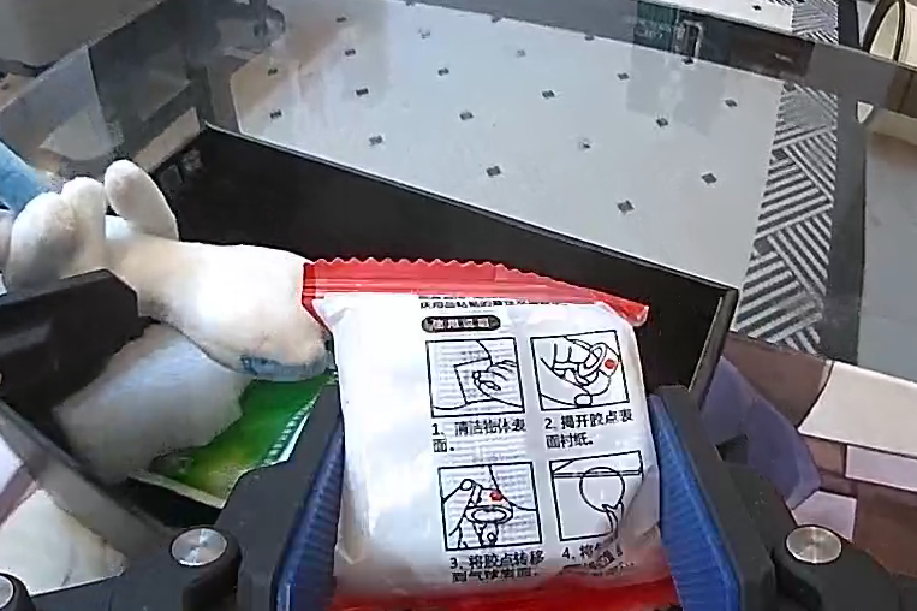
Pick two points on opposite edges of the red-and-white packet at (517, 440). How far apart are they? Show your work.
Real span ≈ 4.5 cm
Opposite edges: (345, 456), (649, 428)
Span in pixels = √((649 - 345)² + (456 - 428)²) = 305 px
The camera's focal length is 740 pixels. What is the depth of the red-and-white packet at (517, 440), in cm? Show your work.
Depth = focal length · real span / span in pixels = 740 · 4.5 / 305 = 10.9 cm
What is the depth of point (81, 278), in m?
0.14
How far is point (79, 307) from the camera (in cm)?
13.3
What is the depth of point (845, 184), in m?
0.36
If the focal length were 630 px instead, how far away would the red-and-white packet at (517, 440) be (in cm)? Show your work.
Depth = focal length · real span / span in pixels = 630 · 4.5 / 305 = 9.3 cm
